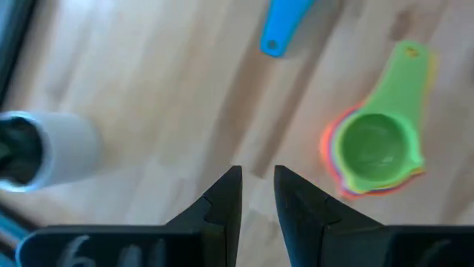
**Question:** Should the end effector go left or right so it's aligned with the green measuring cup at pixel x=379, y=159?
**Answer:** That's right.

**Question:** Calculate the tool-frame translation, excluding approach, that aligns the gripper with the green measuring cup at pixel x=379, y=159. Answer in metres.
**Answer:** You'd move 0.123m to the right and 0.043m down.

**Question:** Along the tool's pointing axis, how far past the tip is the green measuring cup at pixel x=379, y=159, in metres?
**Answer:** Approximately 0.109m.

